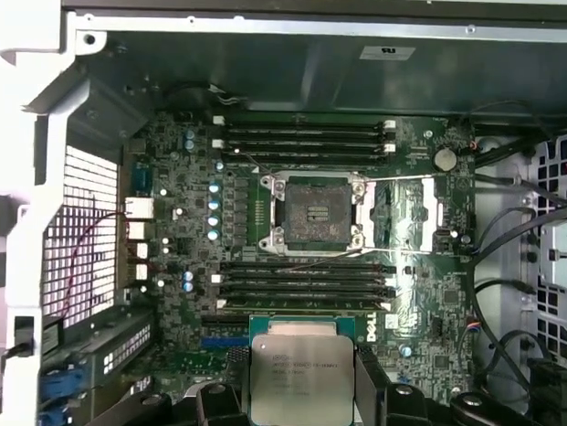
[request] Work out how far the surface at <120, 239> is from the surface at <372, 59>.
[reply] 229 mm
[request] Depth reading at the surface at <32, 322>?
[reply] 170 mm
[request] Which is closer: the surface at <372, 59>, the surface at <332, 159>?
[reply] The surface at <372, 59>
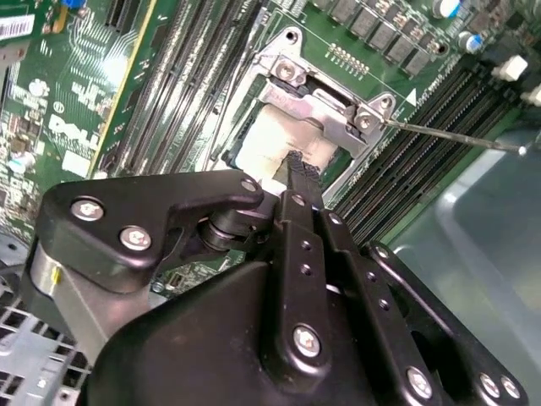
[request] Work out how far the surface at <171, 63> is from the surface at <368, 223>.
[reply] 139 mm
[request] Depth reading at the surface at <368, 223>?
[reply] 202 mm
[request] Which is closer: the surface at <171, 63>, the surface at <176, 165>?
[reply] The surface at <171, 63>
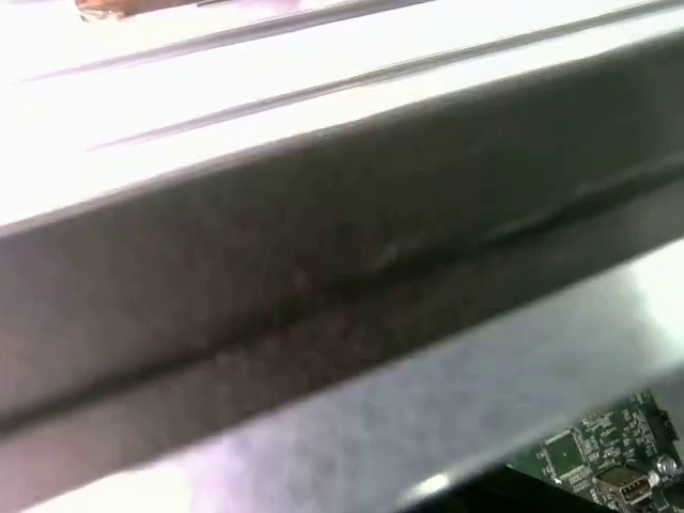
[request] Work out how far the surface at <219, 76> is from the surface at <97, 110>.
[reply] 56 mm
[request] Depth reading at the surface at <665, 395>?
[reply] 200 mm
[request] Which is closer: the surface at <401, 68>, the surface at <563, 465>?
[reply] The surface at <563, 465>
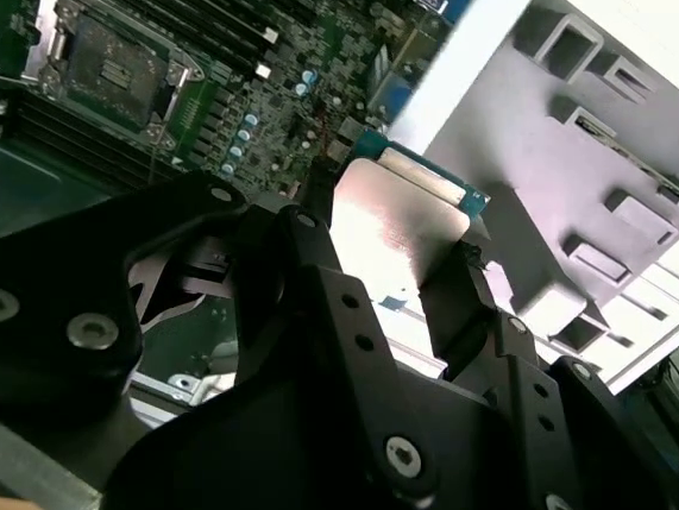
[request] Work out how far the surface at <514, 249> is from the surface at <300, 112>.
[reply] 169 mm
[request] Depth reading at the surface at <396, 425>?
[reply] 65 mm
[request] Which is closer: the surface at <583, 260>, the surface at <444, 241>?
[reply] The surface at <444, 241>
